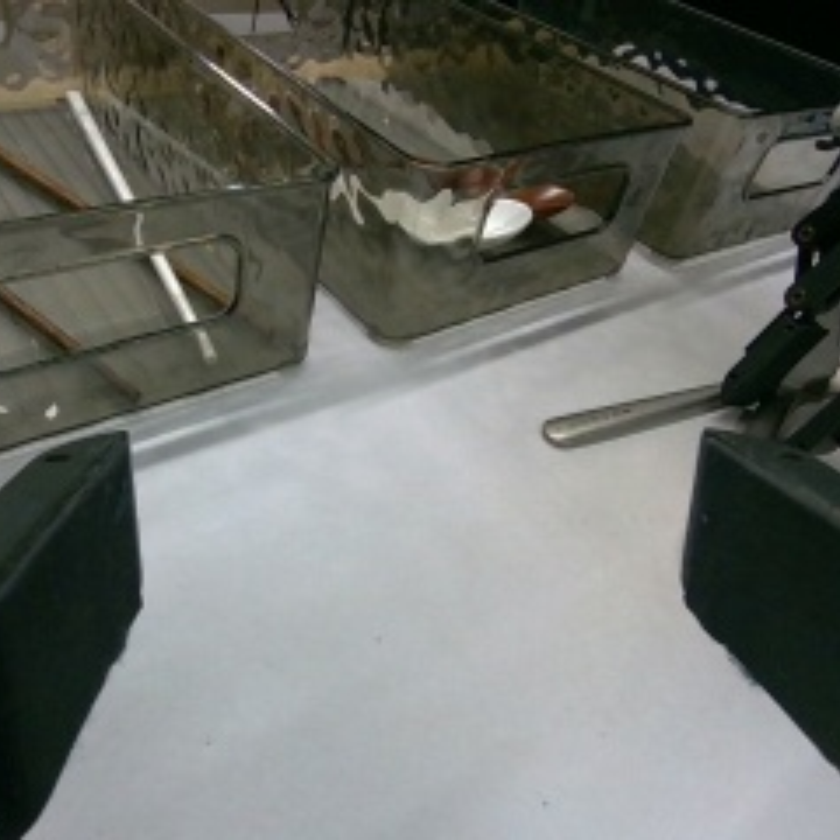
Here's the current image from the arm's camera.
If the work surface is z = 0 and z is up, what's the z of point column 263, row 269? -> Its height is 4.8 cm.
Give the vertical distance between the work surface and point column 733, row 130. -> Its height is 7.2 cm.
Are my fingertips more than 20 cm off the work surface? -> no
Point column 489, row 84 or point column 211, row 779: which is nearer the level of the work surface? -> Point column 211, row 779 is lower.
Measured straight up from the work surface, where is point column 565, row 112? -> It's 5.4 cm up.
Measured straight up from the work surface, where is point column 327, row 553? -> It's 0.0 cm up.
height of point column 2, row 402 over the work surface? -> Its height is 2.2 cm.
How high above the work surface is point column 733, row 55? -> Its height is 6.7 cm.
